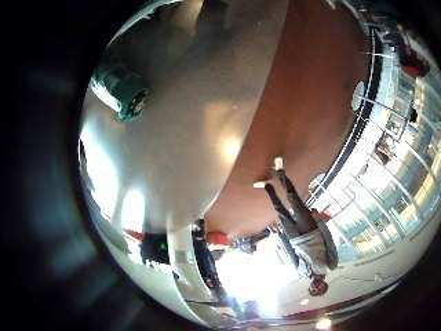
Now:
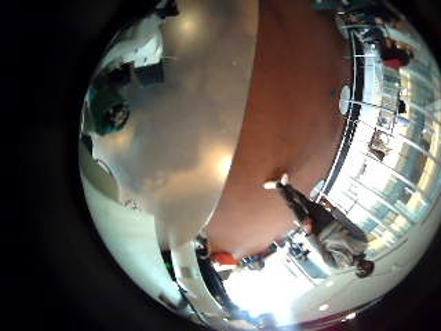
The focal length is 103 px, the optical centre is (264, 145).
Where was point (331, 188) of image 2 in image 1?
[330, 182]
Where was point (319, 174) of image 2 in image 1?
[321, 166]
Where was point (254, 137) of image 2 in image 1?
[261, 120]
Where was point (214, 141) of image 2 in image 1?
[224, 116]
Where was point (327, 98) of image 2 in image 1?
[341, 90]
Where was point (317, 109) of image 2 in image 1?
[330, 100]
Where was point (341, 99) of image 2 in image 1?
[354, 95]
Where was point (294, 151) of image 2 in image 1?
[300, 139]
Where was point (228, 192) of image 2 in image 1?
[229, 174]
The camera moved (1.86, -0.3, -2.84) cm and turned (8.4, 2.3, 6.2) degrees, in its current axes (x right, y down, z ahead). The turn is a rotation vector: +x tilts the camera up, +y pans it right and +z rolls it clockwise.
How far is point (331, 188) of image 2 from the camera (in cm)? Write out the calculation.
Match in image 1: (330, 182)
Lens distortion: too large to triangulate
Estimated depth ≈ 253.4 cm
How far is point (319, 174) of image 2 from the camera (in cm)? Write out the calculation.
Match in image 1: (321, 166)
Lens distortion: small
With the camera's turn undone = (321, 166) rotated by (-8.4, -2.3, -6.2) degrees = (320, 175)
Shift in x = 320 - 319 = 1 px, too small to triangulate
Estimated depth ≈ 220.0 cm
